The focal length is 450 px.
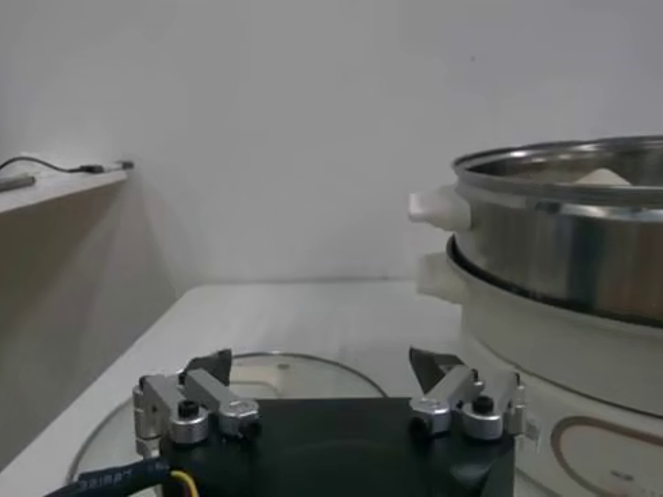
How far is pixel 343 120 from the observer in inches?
26.63

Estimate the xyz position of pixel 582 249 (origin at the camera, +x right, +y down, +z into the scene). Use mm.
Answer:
(138, 1, 255)

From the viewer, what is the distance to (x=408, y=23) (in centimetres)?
63.0

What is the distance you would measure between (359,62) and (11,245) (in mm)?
705

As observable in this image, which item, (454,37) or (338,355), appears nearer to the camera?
(338,355)

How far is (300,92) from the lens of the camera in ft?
2.20

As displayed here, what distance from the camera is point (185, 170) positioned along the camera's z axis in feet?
2.36

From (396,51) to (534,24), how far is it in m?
0.18

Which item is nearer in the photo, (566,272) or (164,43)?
(566,272)

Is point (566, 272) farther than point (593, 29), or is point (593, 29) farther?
point (593, 29)

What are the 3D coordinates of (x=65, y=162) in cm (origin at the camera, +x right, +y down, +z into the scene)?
(-46.4, -14.9, 73.7)

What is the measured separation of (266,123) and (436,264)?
1.362 ft

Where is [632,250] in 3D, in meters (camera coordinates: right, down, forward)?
(0.155, 0.001, 0.239)

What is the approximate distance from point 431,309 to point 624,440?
0.35 m

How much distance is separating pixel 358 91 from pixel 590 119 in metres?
0.33

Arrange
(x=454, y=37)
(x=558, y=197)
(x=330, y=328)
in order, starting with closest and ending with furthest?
(x=558, y=197) < (x=330, y=328) < (x=454, y=37)

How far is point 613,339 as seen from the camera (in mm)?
258

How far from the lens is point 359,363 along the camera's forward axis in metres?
0.50

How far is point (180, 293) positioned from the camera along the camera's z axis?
782 millimetres

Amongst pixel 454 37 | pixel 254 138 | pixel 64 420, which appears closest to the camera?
pixel 64 420

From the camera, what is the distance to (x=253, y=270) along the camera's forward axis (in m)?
0.76

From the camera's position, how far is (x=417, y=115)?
0.66m

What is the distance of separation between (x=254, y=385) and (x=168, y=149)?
1.627 feet
